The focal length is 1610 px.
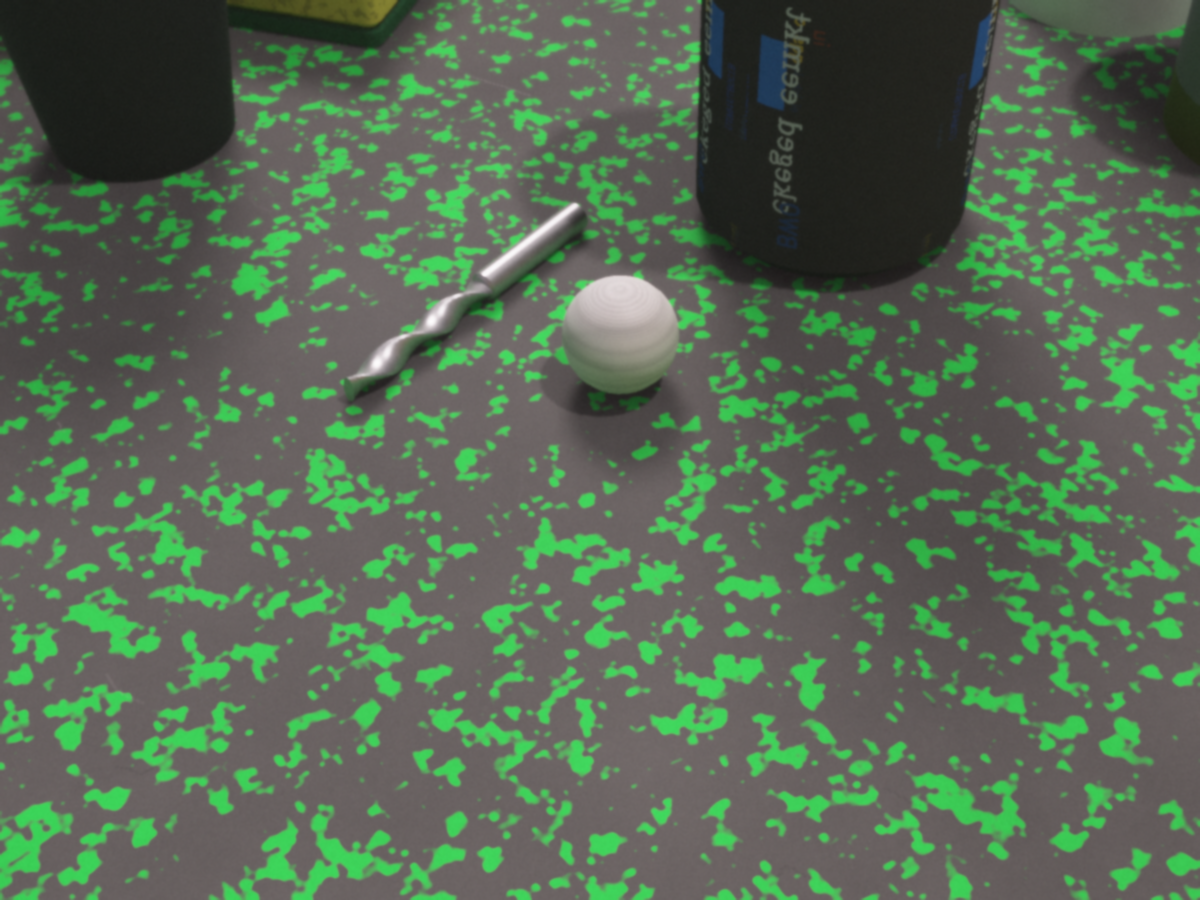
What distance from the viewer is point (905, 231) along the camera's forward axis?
370mm

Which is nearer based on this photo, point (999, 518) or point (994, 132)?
point (999, 518)

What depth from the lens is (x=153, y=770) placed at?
0.943 ft

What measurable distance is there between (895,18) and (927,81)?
19 millimetres

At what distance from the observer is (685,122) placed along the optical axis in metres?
0.432

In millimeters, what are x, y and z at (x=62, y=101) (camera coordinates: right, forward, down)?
(-133, 399, -86)

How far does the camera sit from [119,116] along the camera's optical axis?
1.314ft

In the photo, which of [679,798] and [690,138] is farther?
[690,138]

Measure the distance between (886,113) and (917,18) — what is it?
2.2cm

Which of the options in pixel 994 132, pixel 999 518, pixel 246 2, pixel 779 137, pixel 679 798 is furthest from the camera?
pixel 246 2

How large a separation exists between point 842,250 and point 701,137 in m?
0.044

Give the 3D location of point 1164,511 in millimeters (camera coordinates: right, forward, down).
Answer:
(115, 328, 13)

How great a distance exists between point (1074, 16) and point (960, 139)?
0.401 ft

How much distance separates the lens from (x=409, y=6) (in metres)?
0.475

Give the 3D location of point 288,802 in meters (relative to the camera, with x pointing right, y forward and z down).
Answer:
(-0.055, 0.282, 0.062)

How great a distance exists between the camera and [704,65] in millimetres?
366

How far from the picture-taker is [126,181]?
1.367ft

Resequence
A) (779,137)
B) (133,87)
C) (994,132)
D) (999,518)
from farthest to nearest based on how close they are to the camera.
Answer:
(994,132), (133,87), (779,137), (999,518)

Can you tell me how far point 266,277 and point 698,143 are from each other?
0.109 meters

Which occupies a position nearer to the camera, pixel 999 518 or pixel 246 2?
pixel 999 518

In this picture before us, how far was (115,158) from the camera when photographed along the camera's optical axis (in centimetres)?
41.1

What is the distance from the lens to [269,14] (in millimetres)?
466

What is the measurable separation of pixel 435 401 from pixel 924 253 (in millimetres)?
120
